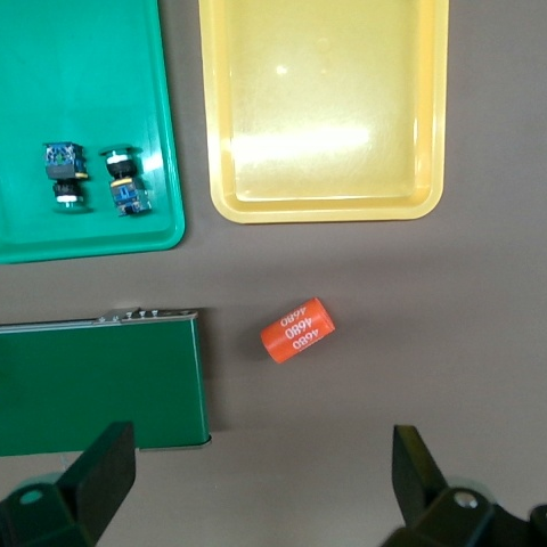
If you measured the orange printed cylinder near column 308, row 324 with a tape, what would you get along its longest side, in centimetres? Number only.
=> 8.1
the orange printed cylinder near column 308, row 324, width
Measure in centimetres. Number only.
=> 4.6
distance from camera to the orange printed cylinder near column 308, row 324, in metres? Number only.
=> 0.518
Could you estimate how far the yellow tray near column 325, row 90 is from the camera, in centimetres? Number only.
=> 50.3
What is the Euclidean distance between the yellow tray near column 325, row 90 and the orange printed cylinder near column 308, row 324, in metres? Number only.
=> 0.270
